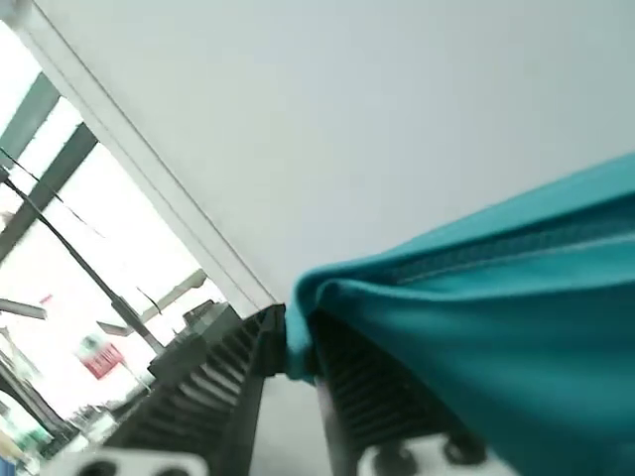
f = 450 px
nearer the camera, the spot at (221, 174) or the spot at (342, 22) = spot at (342, 22)
proximity winner the spot at (422, 402) vs the spot at (138, 59) = spot at (422, 402)
camera-to-spot at (64, 149) distance (centimeters) = 206.2
